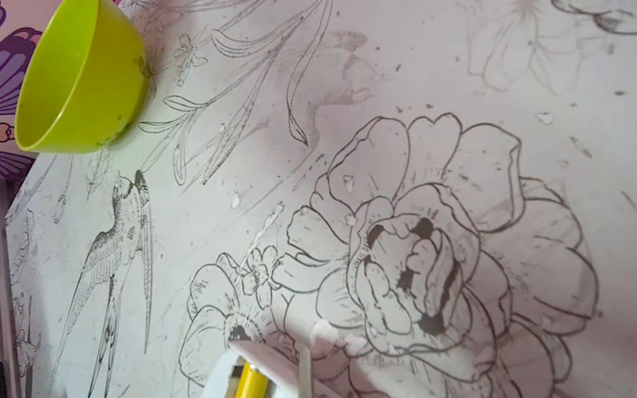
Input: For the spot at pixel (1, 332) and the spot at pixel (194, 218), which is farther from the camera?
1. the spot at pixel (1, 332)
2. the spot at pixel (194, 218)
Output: 1
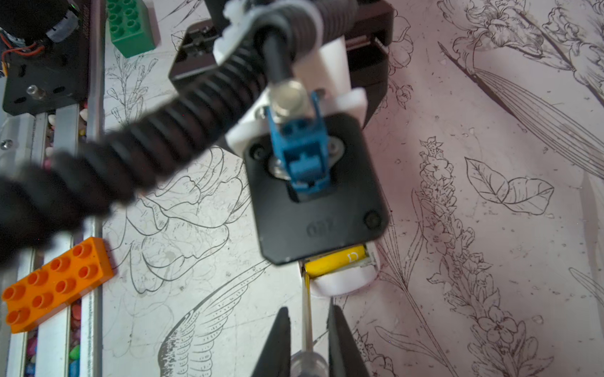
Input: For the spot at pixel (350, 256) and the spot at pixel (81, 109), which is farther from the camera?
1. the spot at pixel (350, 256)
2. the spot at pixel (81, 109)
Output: 2
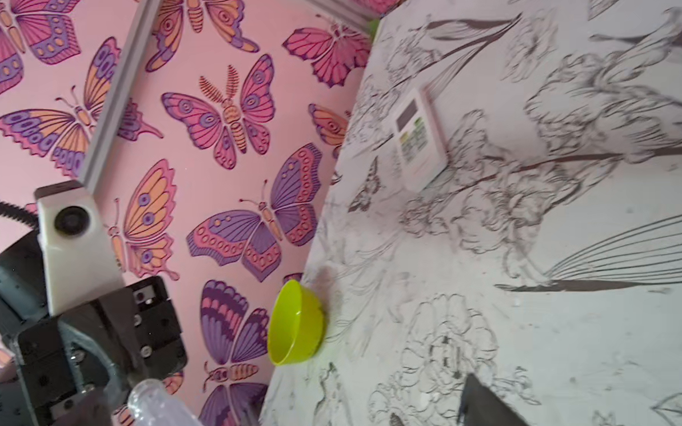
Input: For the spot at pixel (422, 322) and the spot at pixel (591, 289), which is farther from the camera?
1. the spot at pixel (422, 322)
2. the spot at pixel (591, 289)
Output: 1
